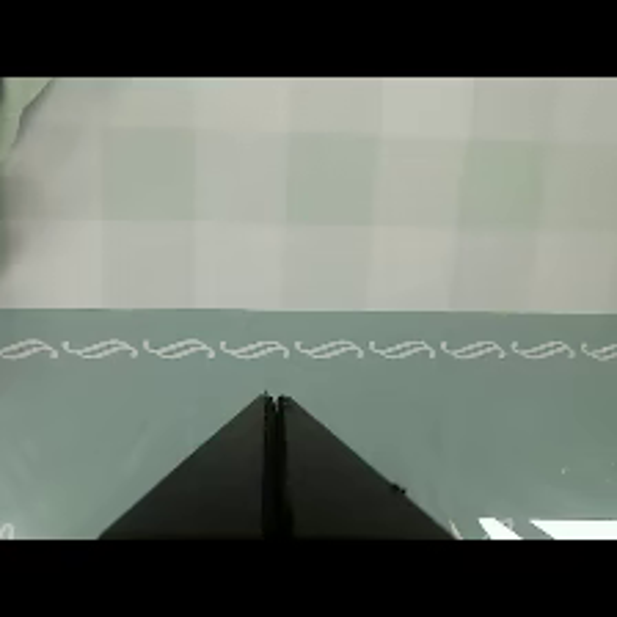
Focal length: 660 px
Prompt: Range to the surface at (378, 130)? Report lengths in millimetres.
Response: It's roughly 289 mm from the lens.

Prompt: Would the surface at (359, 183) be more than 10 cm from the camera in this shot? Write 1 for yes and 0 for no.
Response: 1

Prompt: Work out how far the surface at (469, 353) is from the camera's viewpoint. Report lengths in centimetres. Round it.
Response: Its depth is about 32 cm.

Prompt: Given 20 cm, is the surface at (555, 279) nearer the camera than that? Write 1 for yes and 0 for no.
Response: 0

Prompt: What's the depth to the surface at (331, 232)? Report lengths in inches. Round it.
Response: Its depth is about 12 in.

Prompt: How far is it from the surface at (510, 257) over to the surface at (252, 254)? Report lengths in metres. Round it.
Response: Close to 0.12 m.

